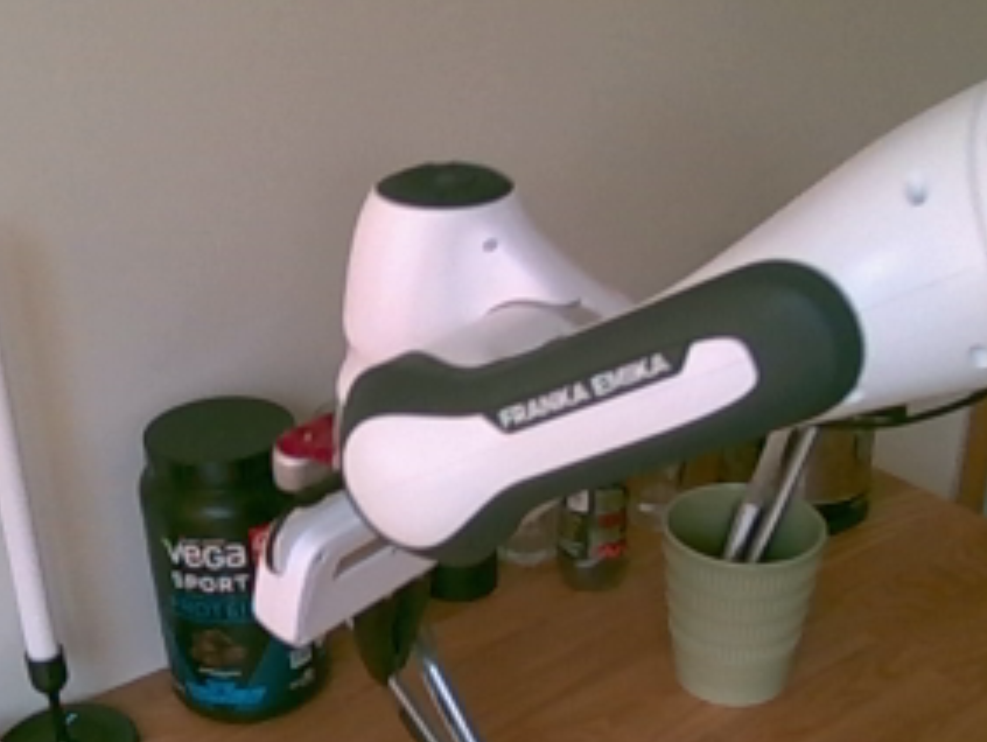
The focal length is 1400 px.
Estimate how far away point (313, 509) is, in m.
0.74
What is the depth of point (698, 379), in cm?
52.5
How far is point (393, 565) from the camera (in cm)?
81.2
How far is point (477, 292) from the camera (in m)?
0.69
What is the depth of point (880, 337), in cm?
50.1
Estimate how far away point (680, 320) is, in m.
0.52
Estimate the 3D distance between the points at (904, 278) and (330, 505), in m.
0.36
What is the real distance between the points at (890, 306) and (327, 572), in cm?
36.4
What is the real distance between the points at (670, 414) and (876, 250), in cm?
9.6
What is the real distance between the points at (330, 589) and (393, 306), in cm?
17.0
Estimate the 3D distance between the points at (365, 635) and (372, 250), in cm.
28.0
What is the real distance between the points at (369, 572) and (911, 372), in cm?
36.8
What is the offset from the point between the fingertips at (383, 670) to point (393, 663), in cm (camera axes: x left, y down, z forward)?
-0.8, -0.6, -2.0
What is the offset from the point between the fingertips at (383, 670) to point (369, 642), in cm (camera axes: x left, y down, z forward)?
0.7, -2.0, -2.6
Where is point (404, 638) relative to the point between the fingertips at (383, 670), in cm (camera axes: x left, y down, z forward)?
-1.5, -2.2, -2.6
